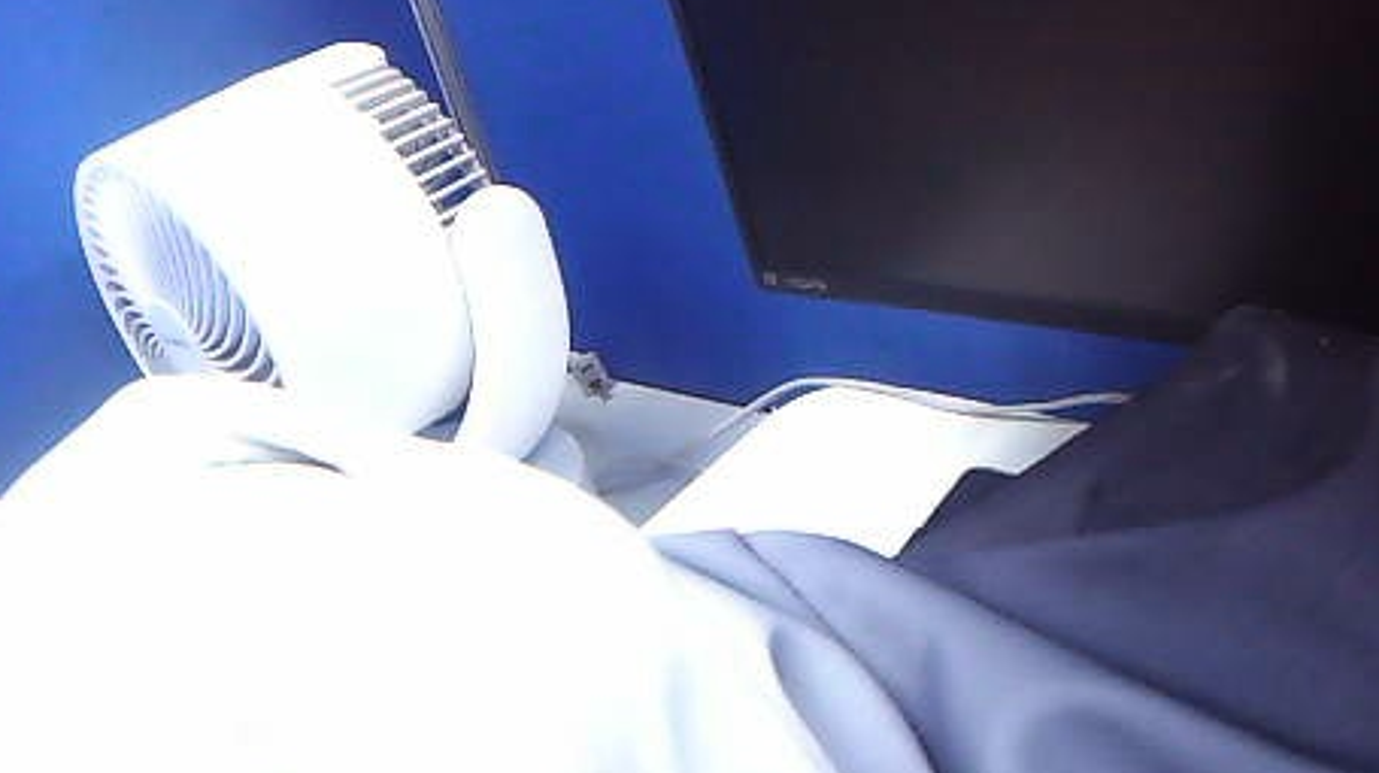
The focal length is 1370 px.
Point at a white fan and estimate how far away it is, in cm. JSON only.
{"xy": [304, 231], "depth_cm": 64.7}
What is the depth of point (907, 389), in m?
0.775
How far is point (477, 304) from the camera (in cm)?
67.9
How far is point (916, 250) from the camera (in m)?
0.518
